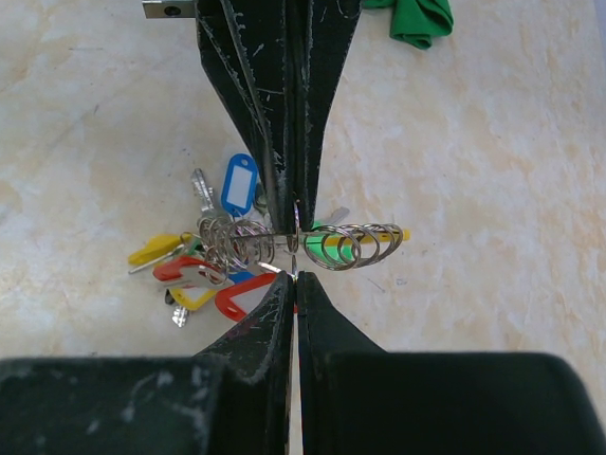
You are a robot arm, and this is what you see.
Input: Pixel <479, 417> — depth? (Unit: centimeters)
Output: 3cm
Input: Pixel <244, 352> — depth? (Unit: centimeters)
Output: 8cm
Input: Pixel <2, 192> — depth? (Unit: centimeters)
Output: 23cm
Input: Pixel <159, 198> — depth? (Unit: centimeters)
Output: 27cm
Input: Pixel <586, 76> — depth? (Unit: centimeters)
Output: 56cm
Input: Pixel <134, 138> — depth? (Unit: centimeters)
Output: 27cm
